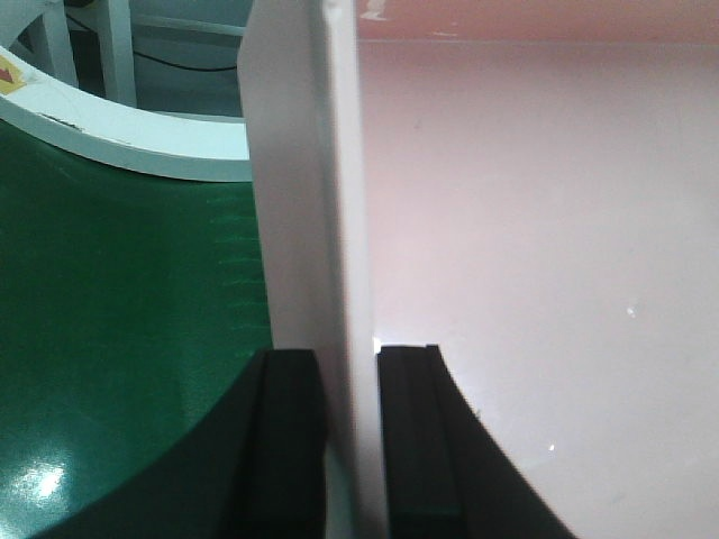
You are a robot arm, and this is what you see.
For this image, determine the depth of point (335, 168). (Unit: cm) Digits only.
9.2
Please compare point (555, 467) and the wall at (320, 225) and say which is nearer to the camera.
wall at (320, 225)
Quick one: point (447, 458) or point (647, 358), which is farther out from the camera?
point (647, 358)
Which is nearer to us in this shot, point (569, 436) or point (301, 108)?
point (301, 108)
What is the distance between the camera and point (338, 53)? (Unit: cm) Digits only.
8.6
